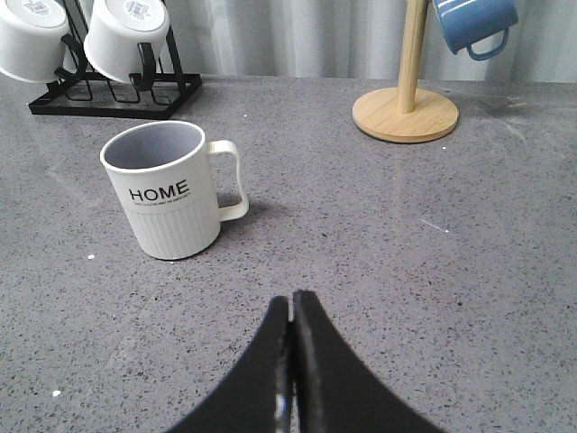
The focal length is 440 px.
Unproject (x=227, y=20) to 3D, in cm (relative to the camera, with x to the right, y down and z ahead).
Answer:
(-10.0, -28.6, 68.3)

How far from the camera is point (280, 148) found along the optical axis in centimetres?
52.8

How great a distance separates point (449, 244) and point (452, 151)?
0.507 ft

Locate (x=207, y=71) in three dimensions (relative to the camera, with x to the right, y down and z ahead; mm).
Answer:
(-143, -227, 745)

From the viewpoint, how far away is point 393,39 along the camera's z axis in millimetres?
640

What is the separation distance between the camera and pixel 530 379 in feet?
0.899

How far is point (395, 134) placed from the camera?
504 millimetres

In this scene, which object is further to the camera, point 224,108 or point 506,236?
point 224,108

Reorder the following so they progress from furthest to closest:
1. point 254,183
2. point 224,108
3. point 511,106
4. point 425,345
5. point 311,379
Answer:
point 224,108 > point 511,106 > point 254,183 > point 425,345 > point 311,379

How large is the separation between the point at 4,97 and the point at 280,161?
540mm

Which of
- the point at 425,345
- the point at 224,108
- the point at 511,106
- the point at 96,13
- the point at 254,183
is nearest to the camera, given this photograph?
the point at 425,345

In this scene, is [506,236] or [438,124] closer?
[506,236]

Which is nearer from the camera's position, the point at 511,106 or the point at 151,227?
the point at 151,227

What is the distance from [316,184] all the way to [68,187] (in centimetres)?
28.0

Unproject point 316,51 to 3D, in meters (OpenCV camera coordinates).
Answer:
(0.038, -0.240, 0.687)

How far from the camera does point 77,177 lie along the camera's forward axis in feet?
1.690

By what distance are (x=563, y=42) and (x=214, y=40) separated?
0.504 m

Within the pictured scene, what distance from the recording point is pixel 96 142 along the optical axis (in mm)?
584

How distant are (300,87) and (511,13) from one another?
12.16 inches

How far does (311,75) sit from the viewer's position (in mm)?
712

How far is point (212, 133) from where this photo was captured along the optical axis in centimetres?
57.5

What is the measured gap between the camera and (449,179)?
0.448 metres

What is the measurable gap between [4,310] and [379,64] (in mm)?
564
